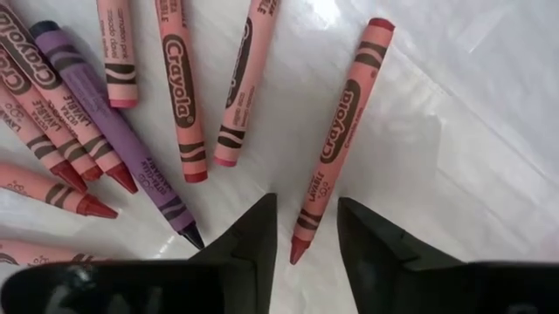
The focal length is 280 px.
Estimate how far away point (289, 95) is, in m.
0.10
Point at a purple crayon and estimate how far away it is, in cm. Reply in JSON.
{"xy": [114, 131], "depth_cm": 9.6}
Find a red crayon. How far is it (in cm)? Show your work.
Location: (336, 143)
Opposite edges: (291, 262), (383, 18)
Span in the image = sqrt((383 - 291)**2 + (262 - 18)**2) = 261 px
Actual span ~ 9.1 cm
Distance from the camera = focal length * actual span / span in the image = 280 * 9.1 / 261 = 9.8 cm
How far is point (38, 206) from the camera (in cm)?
10.8
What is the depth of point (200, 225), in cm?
10.9
